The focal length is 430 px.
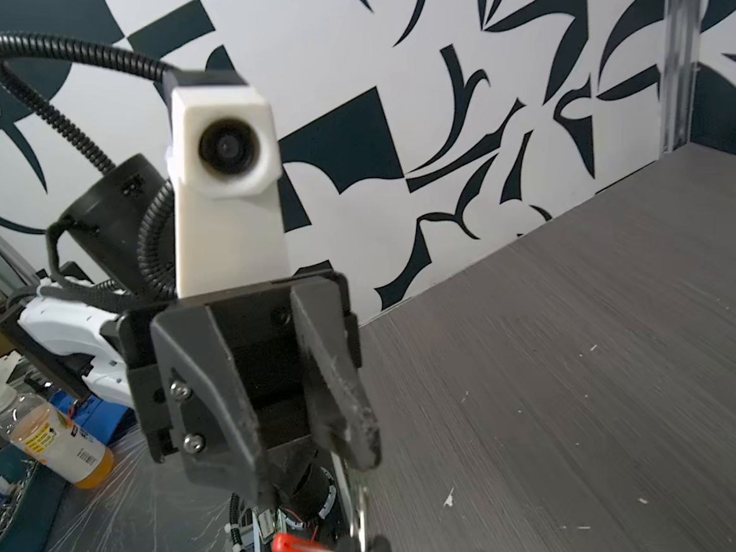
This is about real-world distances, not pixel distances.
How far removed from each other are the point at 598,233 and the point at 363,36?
0.432 m

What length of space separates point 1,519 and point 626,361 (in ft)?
2.985

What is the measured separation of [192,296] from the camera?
0.596ft

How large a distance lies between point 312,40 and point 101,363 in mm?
444

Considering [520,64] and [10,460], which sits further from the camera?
[10,460]

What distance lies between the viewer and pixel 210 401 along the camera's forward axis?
13.5 cm

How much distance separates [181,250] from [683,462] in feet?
1.509

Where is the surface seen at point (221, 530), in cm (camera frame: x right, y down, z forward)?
(-18.3, 29.9, 50.7)

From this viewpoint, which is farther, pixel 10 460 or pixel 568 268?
pixel 10 460

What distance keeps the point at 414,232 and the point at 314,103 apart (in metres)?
0.253

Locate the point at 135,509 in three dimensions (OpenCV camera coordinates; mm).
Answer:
(-335, 315, 585)

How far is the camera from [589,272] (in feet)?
1.986

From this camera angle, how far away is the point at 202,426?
16.1 centimetres

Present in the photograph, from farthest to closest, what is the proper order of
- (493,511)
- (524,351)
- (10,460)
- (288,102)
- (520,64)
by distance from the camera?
1. (10,460)
2. (520,64)
3. (288,102)
4. (524,351)
5. (493,511)

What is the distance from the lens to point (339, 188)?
66.9cm

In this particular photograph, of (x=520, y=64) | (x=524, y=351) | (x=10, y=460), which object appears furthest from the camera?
(x=10, y=460)

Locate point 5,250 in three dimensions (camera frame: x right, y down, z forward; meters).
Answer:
(-0.481, -0.031, 0.564)

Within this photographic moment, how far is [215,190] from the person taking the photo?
16.1cm

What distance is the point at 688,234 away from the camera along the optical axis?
592 millimetres

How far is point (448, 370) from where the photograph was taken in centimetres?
56.9

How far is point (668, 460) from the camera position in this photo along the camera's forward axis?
393 mm

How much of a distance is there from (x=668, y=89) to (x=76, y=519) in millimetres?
1138

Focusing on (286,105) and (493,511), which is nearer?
(493,511)
